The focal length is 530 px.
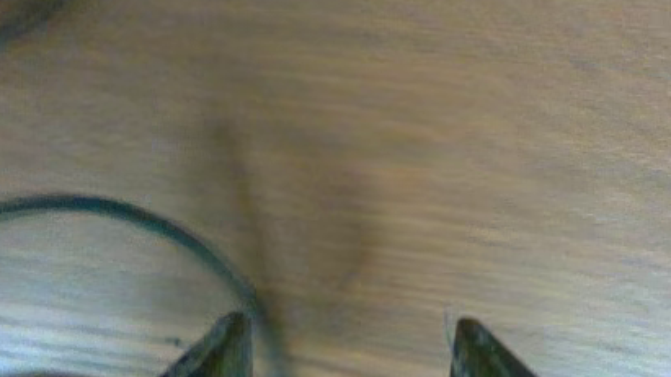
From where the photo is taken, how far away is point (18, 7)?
14.9 cm

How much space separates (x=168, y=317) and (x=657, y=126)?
13.1cm

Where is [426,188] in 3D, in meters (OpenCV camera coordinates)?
(0.023, 0.000, 0.132)

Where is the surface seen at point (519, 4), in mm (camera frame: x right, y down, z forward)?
(47, -47, 130)

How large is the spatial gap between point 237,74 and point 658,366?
0.412 feet

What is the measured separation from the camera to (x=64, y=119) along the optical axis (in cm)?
14.6

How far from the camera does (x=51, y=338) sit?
14.5 cm

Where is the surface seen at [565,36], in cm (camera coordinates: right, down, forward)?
(5.8, -3.8, 12.8)

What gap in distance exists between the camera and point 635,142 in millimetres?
125

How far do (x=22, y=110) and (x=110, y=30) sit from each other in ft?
0.11

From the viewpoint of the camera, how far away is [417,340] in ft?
0.43

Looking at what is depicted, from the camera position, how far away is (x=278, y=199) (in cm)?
13.7

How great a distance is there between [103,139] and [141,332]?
52 mm

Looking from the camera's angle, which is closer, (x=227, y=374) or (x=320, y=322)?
(x=227, y=374)

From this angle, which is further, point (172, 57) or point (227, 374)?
point (172, 57)

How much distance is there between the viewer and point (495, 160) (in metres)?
0.13

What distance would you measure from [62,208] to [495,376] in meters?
0.12

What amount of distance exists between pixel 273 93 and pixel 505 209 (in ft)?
0.22

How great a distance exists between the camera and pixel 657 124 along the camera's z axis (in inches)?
4.90

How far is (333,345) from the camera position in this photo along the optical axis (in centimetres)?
13.5
